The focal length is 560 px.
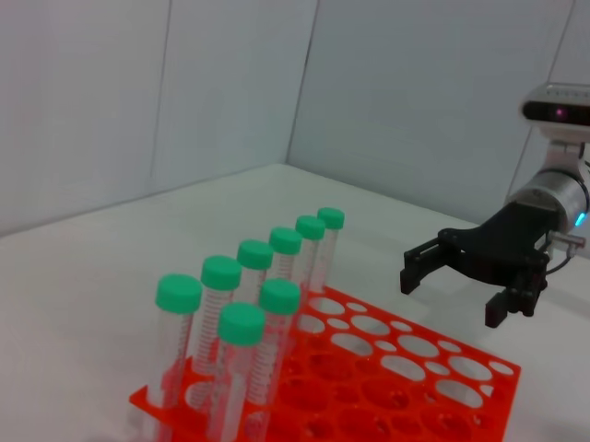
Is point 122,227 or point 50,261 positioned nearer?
point 50,261

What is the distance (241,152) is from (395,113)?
262 millimetres

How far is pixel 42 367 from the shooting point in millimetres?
364

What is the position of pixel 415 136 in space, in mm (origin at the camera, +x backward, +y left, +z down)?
(-913, -205, -141)

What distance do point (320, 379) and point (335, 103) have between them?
70.1 cm

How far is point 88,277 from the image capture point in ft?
1.589

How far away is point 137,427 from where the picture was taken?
1.087 ft

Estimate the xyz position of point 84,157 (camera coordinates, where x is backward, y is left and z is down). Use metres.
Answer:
(-0.582, 0.211, -0.069)

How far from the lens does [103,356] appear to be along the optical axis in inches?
15.27

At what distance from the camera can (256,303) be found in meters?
0.321

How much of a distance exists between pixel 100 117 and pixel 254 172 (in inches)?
14.27

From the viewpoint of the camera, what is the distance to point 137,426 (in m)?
0.332

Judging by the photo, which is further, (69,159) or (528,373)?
(69,159)

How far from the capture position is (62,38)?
508mm

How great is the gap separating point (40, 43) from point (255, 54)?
0.366 meters

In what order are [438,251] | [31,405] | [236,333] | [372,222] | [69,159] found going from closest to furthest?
[236,333]
[31,405]
[438,251]
[69,159]
[372,222]

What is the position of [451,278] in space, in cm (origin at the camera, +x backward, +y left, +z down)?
(-66.3, -19.1, 6.5)

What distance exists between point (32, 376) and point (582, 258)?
78.8cm

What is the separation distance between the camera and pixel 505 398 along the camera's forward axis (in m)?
0.341

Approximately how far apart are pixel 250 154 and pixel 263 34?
0.605 feet

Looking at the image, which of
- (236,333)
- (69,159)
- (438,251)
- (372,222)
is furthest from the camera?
(372,222)

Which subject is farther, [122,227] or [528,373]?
[122,227]

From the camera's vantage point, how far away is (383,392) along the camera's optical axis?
32.8 centimetres
